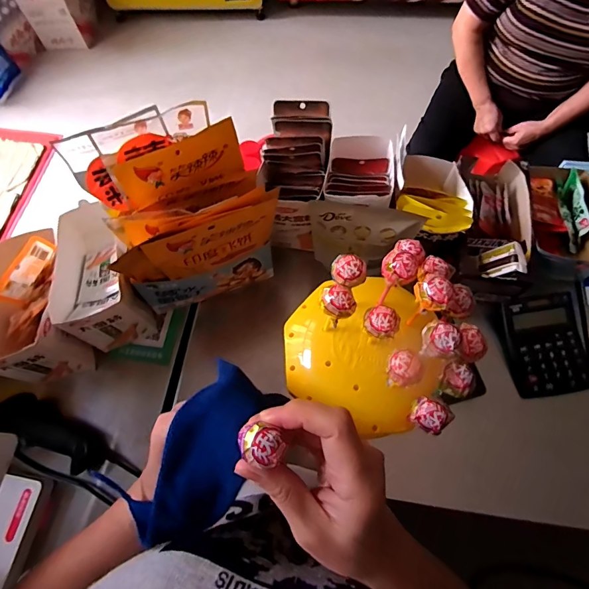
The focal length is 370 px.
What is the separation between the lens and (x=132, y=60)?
1.959m

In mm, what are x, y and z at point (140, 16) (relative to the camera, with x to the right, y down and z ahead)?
(-851, -1542, 2076)

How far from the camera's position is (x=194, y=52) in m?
1.973

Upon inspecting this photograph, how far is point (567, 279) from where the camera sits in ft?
1.987

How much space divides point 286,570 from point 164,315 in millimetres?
424

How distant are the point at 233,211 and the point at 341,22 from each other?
227.0cm

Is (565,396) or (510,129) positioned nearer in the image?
(565,396)

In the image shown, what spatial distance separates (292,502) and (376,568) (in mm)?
77

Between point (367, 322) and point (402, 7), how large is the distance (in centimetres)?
258.5

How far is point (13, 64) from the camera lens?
1871 mm

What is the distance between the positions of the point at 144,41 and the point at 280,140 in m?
2.023

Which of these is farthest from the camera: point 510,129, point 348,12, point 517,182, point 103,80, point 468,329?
point 348,12

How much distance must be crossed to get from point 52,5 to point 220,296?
2089mm

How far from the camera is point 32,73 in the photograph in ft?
6.277

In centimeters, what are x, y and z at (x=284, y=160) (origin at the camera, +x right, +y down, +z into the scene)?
(-1.4, -19.9, 55.7)

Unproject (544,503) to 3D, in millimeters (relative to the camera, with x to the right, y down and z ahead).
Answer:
(327, 274, 490)

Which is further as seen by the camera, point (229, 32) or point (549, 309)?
point (229, 32)

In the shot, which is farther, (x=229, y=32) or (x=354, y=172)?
(x=229, y=32)

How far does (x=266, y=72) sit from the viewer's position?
1871 mm

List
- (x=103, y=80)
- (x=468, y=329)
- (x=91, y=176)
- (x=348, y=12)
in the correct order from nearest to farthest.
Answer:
(x=468, y=329)
(x=91, y=176)
(x=103, y=80)
(x=348, y=12)

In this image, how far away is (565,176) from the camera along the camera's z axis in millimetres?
637

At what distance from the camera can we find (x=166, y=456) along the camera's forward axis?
0.251 m

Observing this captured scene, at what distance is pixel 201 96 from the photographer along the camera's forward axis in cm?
179.4
